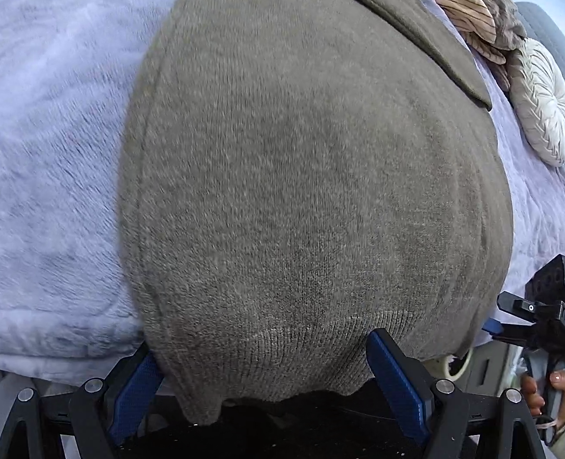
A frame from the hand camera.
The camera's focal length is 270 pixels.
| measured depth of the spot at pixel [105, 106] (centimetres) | 12.7 |
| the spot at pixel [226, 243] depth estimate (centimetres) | 12.7 |
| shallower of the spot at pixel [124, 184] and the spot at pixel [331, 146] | spot at pixel [124, 184] |
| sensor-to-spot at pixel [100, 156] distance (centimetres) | 12.6 |
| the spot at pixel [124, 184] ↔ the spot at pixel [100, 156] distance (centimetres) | 3.7 |
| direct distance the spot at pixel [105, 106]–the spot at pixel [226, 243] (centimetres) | 11.9 |
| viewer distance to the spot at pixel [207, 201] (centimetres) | 12.5 |
